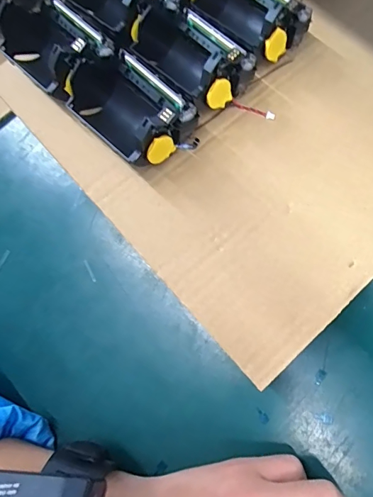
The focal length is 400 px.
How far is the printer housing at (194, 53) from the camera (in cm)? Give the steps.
Endpoints: (139, 24), (245, 88)
True size ~ 8.3 cm
Size in the image = sqrt((245 - 139)**2 + (88 - 24)**2) = 124 px
Distance from the camera = focal length * true size / size in the image = 400 * 8.3 / 124 = 26.8 cm
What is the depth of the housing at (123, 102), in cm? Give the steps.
Endpoints: (82, 57), (191, 148)
True size ~ 9.1 cm
Size in the image = sqrt((191 - 82)**2 + (148 - 57)**2) = 142 px
Distance from the camera = focal length * true size / size in the image = 400 * 9.1 / 142 = 25.6 cm
